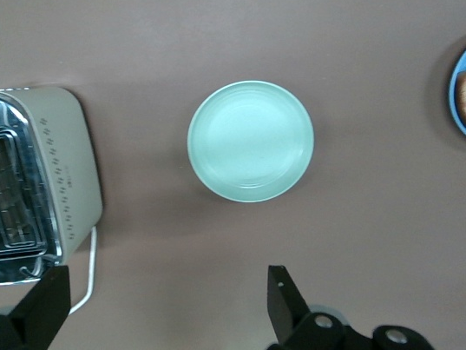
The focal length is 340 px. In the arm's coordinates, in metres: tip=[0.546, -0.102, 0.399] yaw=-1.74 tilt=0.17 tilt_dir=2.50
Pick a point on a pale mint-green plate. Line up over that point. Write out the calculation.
Pale mint-green plate: at (251, 133)
Going straight down, the gripper lands at: (203, 126)
Gap right in the image ≈ 0.078 m
Gap up in the image ≈ -0.013 m
Image right, in the arm's axes = (cos(yaw), sin(yaw)) = (cos(-1.74), sin(-1.74)) = (-0.168, -0.986)
Image up, in the arm's axes = (-sin(yaw), cos(yaw)) = (0.986, -0.168)
Move = gap right × image right + gap up × image up = 0.078 × (-0.168, -0.986) + (-0.013) × (0.986, -0.168) = (-0.026, -0.075) m
New position = tip + move = (0.546, -0.102) + (-0.026, -0.075) = (0.520, -0.177) m
Length of the move = √((-0.026)² + (-0.075)²) = 0.079 m
Lined up to begin with (within 0.02 m)? 0.079 ≥ 0.02, so no
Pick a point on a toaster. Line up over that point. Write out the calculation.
Toaster: at (23, 137)
Going straight down, the gripper lands at: (203, 126)
Gap right in the image ≈ -0.204 m
Gap up in the image ≈ 0.019 m (measured in the arm's xy plane; from this camera angle, the point appears below the landing spot)
Image right, in the arm's axes = (cos(yaw), sin(yaw)) = (cos(-1.74), sin(-1.74)) = (-0.168, -0.986)
Image up, in the arm's axes = (-sin(yaw), cos(yaw)) = (0.986, -0.168)
Move = gap right × image right + gap up × image up = -0.204 × (-0.168, -0.986) + 0.019 × (0.986, -0.168) = (0.053, 0.198) m
New position = tip + move = (0.546, -0.102) + (0.053, 0.198) = (0.599, 0.096) m
Length of the move = √(0.053² + 0.198²) = 0.205 m
Lined up to begin with (within 0.02 m)? 0.205 ≥ 0.02, so no
